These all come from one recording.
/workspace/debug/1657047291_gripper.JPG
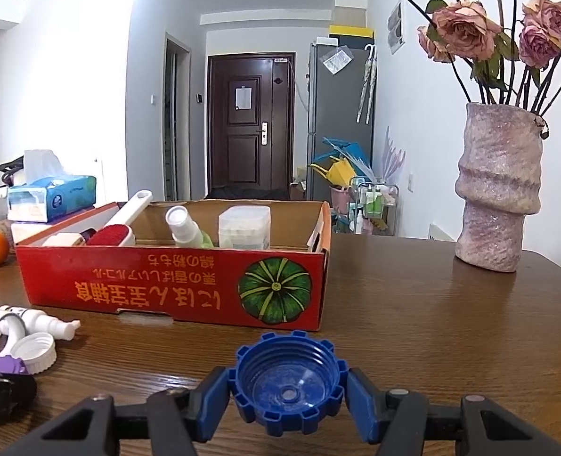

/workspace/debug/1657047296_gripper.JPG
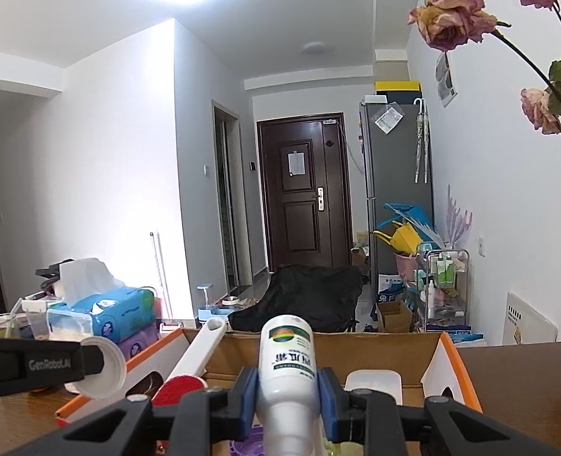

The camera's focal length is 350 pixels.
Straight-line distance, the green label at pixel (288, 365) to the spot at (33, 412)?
That's roughly 42.2 centimetres.
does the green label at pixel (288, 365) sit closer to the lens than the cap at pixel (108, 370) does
Yes
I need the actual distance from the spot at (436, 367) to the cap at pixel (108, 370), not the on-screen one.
Around 30.9 centimetres, point to point.
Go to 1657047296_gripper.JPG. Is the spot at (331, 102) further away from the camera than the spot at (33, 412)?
Yes
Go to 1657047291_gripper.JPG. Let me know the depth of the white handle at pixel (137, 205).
The depth is 47.0 centimetres.
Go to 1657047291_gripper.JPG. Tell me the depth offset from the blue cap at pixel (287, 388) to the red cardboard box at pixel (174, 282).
15.0 centimetres farther.
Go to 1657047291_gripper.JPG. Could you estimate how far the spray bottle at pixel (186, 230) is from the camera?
Maybe 25.9 centimetres.
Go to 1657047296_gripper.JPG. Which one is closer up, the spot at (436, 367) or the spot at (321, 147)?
It looks like the spot at (436, 367) is nearer.
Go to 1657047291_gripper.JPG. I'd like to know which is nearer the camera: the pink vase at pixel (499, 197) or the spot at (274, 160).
the pink vase at pixel (499, 197)
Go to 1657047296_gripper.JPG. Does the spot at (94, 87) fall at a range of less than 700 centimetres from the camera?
Yes
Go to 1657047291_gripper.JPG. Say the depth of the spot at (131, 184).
I'd say 275.0 centimetres.
